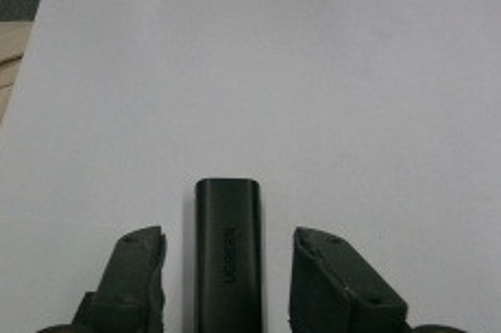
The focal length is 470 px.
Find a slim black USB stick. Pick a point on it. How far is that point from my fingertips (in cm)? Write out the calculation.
Where the fingertips would meet: at (225, 275), depth ≈ 11.2 cm
Slim black USB stick: at (229, 290), depth ≈ 12.0 cm
Ahead = object depth - fingertip depth = 12.0 - 11.2 = 0.8 cm
Right of the fingertips ≈ 0.2 cm
Down from the fingertips ≈ 0.4 cm
Total distance = √(ahead² + right² + down²) = √(0.8² + 0.2² + 0.4²) = 0.9 cm
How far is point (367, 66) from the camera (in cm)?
16.8
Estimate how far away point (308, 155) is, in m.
0.15
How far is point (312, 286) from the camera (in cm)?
8.8
